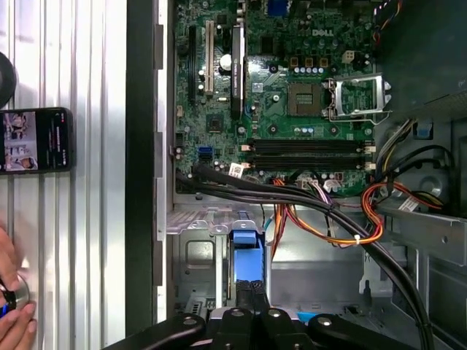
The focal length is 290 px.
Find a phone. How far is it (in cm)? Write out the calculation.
Position in the image: (36, 141)
Edges: (34, 108), (36, 172)
Apparent size = √((36 − 34)² + (172 − 108)²) = 64 px
Real size ≈ 7.9 cm
Depth = focal length × real size / apparent size = 290 × 7.9 / 64 = 35.8 cm
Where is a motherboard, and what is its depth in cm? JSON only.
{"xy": [292, 120], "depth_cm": 35.5}
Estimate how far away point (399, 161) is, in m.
0.341
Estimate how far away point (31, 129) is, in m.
0.354
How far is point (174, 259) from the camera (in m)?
0.365
